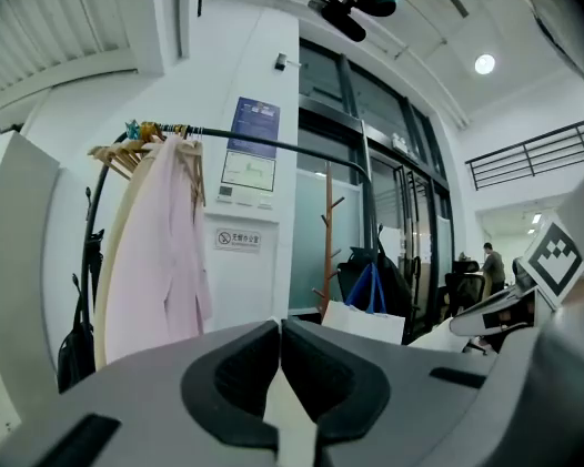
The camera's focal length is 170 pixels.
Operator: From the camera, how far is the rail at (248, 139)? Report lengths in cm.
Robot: About 55 cm.
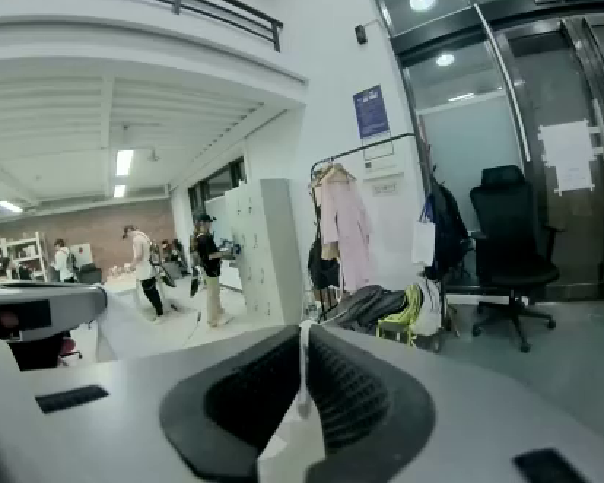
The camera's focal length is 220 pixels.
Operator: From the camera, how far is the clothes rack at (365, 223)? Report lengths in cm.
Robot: About 194 cm.
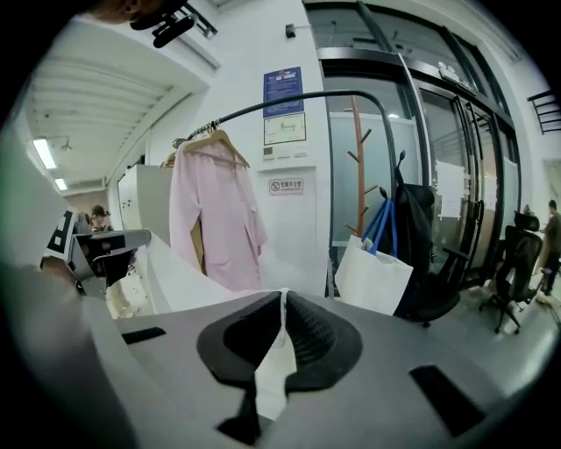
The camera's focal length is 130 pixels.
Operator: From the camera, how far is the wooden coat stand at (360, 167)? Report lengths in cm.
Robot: About 63 cm.
